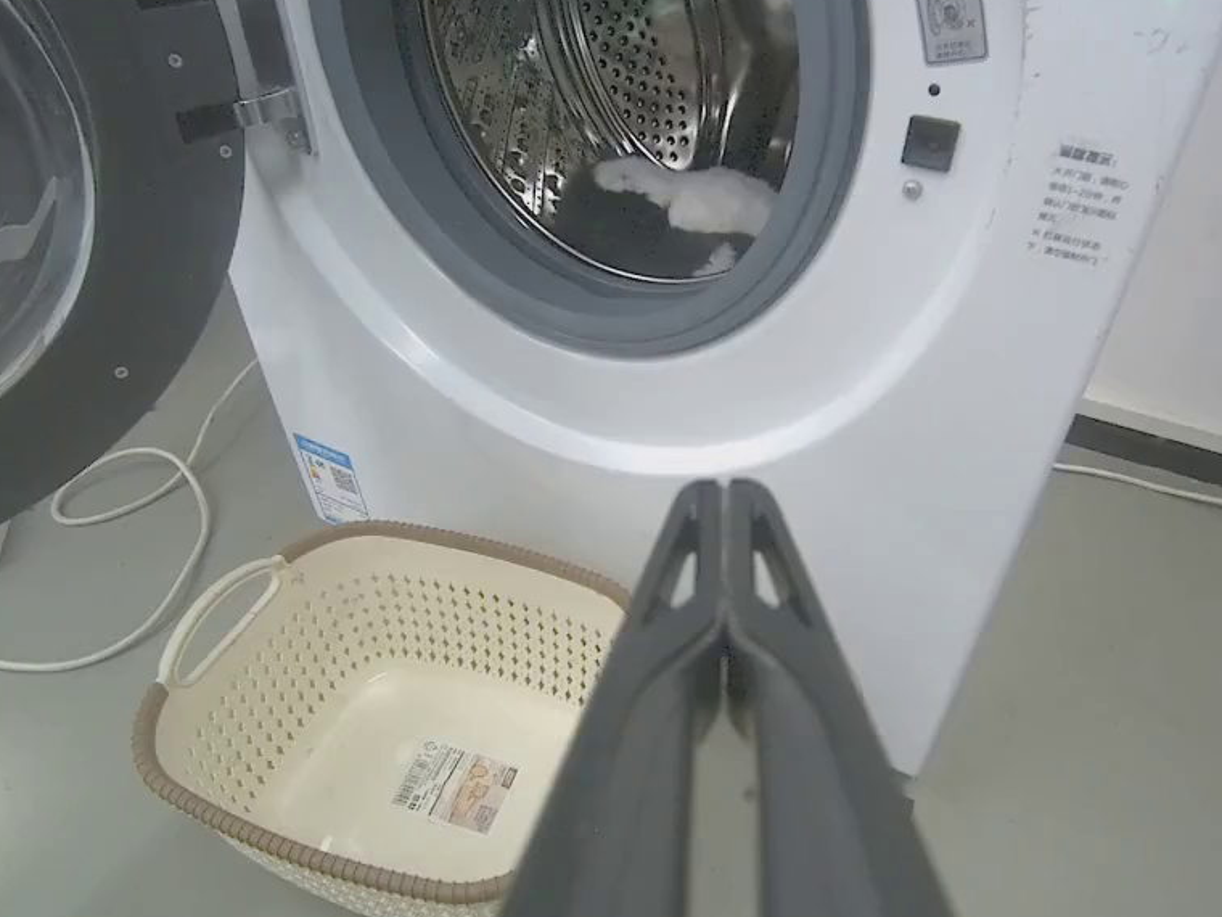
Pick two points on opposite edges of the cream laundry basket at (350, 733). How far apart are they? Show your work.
Real size ≈ 25.6 cm
Edge pixels: (289, 878), (437, 532)
Apparent size = √((437 - 289)² + (878 - 532)²) = 376 px
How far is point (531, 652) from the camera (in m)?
0.643
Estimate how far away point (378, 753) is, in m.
0.624
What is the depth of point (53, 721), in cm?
64.1
